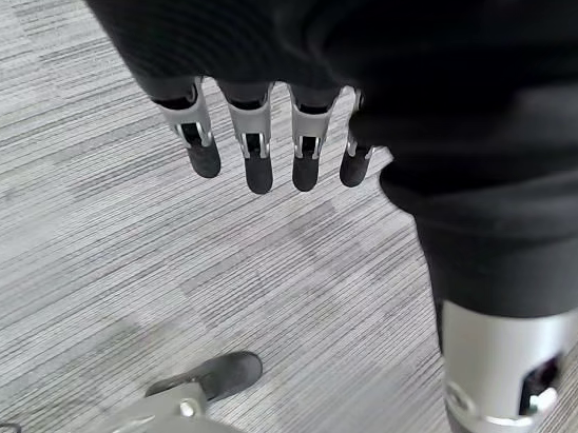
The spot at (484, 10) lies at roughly 48 mm from the camera.
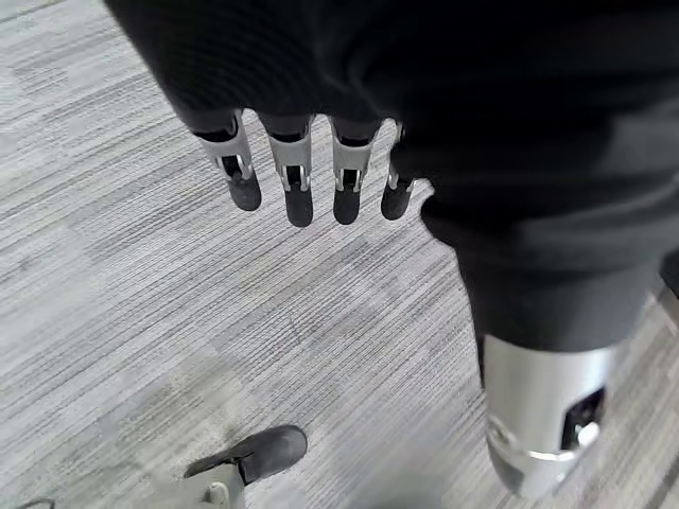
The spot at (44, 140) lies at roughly 551 mm from the camera.
